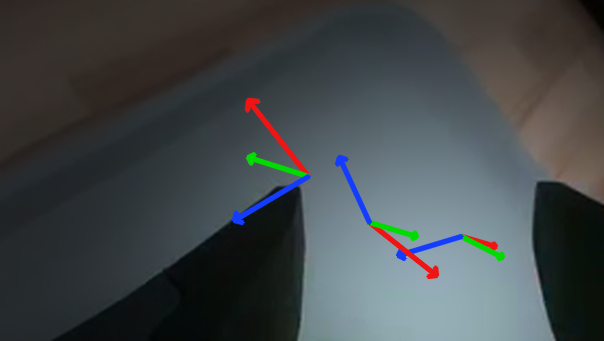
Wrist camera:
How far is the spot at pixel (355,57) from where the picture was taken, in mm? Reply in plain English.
The estimated depth of the spot at pixel (355,57) from the camera is 446 mm.

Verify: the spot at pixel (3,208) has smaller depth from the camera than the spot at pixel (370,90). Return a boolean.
true

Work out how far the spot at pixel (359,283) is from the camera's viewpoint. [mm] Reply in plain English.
The camera is separated from the spot at pixel (359,283) by 395 mm.

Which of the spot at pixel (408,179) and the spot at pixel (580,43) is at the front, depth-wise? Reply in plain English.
Measured from the camera, the closer of the spot at pixel (408,179) and the spot at pixel (580,43) is the spot at pixel (408,179).

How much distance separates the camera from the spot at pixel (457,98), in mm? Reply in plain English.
Seen from the camera, the spot at pixel (457,98) lies at a depth of 464 mm.

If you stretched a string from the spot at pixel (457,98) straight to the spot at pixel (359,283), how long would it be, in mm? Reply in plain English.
The real-world distance between the spot at pixel (457,98) and the spot at pixel (359,283) is approximately 151 mm.

